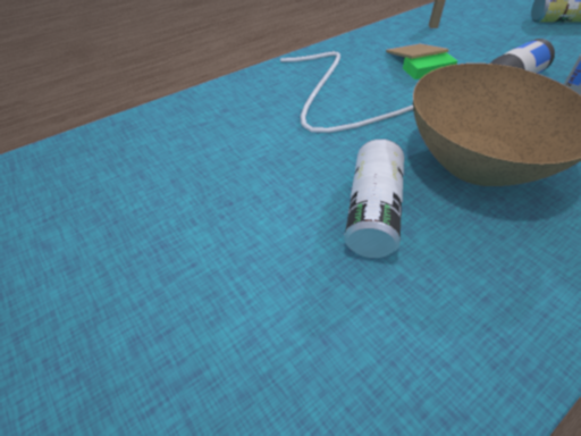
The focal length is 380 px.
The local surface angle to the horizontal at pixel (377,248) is 90°.
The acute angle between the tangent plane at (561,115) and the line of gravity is 27°.
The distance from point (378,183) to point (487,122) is 23.2 centimetres.
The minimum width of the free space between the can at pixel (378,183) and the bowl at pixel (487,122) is 2.7 centimetres.
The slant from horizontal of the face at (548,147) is 51°.
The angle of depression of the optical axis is 49°.
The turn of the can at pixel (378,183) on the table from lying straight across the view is 77°.
